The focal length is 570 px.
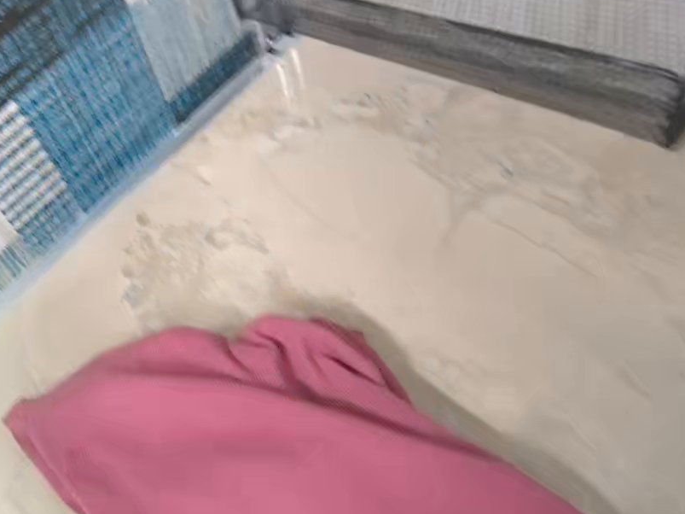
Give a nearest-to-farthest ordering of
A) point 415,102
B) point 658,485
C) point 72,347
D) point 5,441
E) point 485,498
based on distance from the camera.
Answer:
point 485,498 < point 658,485 < point 5,441 < point 72,347 < point 415,102

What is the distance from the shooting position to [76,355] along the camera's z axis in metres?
0.41

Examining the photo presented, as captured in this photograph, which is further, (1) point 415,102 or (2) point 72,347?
(1) point 415,102

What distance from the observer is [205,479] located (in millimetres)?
291

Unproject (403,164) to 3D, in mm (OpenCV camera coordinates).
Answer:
(41, -67, 481)

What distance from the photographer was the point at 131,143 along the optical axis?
58.9cm

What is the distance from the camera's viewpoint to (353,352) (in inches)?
13.48

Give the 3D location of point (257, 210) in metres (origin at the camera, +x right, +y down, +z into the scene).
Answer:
(-0.073, -0.036, 0.475)

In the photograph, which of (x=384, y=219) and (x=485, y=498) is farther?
(x=384, y=219)

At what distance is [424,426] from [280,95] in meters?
0.34

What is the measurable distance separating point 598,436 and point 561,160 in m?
0.19

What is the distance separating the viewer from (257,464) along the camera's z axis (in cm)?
29.5

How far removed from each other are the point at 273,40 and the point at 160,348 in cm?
43.2

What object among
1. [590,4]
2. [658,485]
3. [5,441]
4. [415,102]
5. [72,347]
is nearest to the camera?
[658,485]

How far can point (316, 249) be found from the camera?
0.44 m

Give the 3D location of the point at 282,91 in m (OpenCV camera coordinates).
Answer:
(-0.062, -0.148, 0.560)

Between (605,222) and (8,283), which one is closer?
(605,222)

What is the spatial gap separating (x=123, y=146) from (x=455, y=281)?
0.37 metres

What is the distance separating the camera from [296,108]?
1.780 feet

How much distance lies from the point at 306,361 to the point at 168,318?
0.466 ft

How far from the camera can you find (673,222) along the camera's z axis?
41.8cm

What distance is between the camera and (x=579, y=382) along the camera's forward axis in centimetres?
36.5

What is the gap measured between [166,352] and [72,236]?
0.30 m
